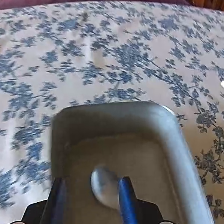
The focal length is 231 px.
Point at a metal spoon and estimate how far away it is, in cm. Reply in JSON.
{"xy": [104, 184], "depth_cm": 21.3}
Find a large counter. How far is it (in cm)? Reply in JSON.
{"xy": [93, 53], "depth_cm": 38.8}
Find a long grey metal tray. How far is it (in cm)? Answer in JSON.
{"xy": [183, 171], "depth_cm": 20.4}
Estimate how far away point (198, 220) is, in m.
0.170
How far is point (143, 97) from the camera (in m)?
0.316
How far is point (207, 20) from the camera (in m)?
0.529
